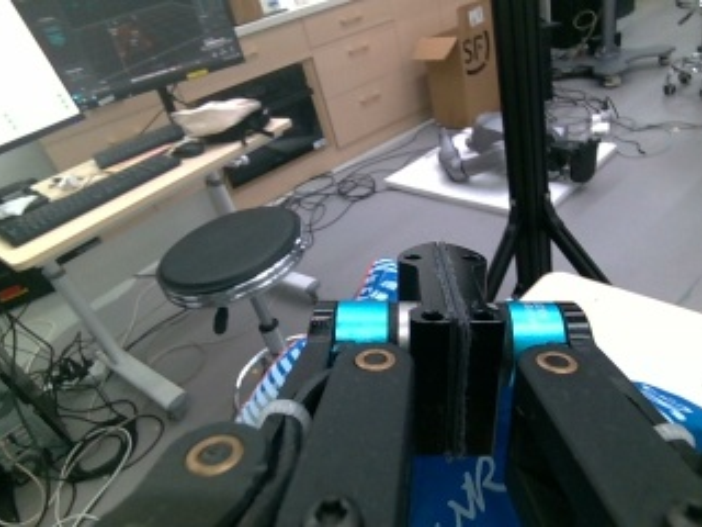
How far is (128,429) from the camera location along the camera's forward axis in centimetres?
147.2

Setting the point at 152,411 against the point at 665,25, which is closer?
the point at 152,411

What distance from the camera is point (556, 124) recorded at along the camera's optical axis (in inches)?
89.70

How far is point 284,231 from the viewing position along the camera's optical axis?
102.2 cm

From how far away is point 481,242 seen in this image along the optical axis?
1790 millimetres

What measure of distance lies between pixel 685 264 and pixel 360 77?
6.452 feet

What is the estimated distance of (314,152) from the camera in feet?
8.974

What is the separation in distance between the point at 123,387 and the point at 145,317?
40.0 cm

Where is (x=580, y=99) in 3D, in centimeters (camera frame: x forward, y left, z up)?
(273.8, -137.6, 98.3)

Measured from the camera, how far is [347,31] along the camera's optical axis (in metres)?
2.592

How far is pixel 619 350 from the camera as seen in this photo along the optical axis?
0.448 meters

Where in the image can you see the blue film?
[455, 484]

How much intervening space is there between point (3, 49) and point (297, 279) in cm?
103.4

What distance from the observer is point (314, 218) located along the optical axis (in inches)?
91.16

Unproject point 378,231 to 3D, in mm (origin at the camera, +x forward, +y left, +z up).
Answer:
(2063, -122, 138)

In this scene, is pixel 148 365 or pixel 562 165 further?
pixel 562 165

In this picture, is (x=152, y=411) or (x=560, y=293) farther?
(x=152, y=411)

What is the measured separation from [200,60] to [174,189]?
22.48 inches
